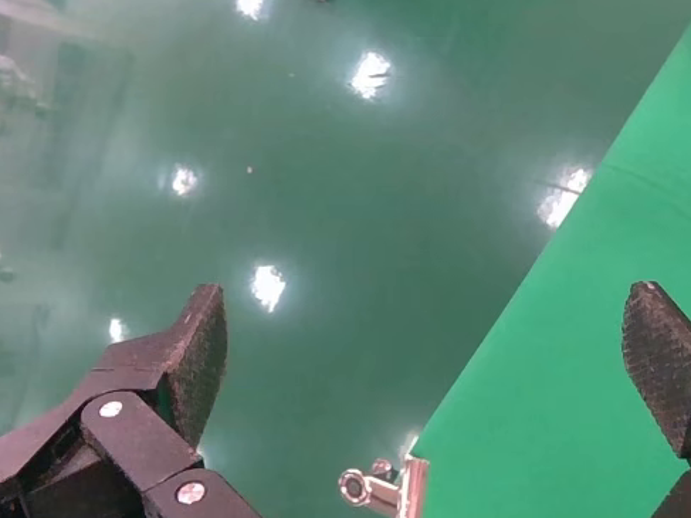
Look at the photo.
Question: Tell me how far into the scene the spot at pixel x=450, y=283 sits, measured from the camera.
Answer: 17.9 inches.

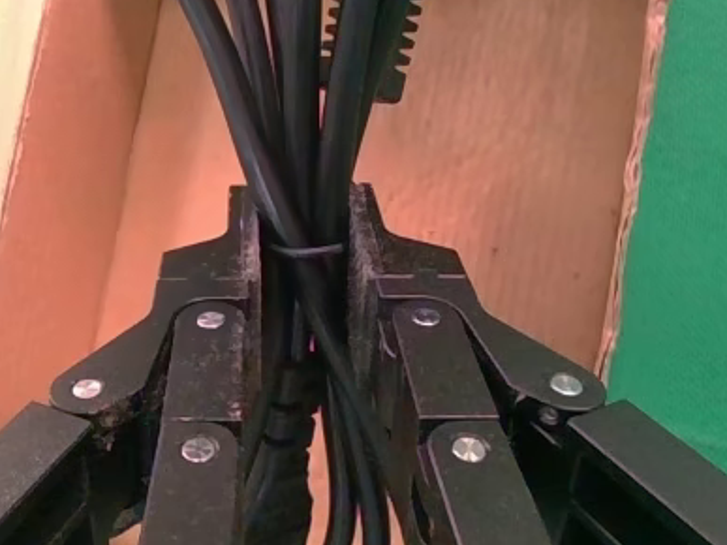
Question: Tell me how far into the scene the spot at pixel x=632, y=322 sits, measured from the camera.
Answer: 8.9 inches.

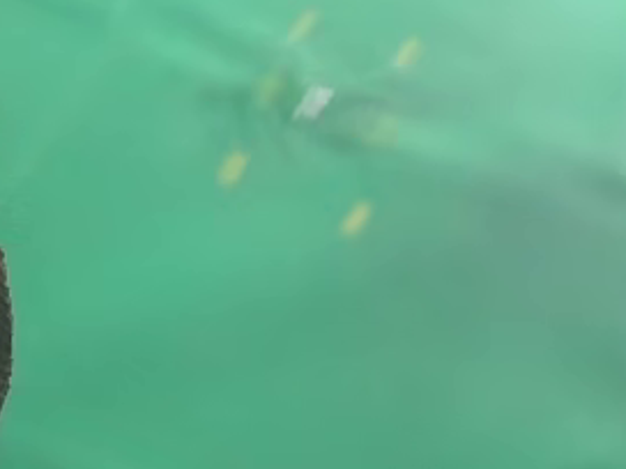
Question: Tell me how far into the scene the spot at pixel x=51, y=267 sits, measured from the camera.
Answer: 17.2 inches.

